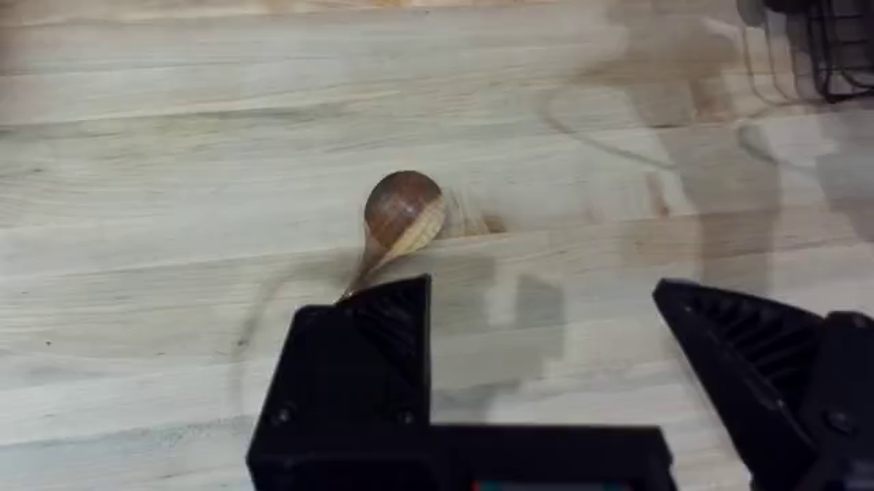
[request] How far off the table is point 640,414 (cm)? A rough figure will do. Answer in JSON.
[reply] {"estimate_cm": 0}
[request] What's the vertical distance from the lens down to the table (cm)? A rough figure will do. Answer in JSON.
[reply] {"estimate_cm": 46}
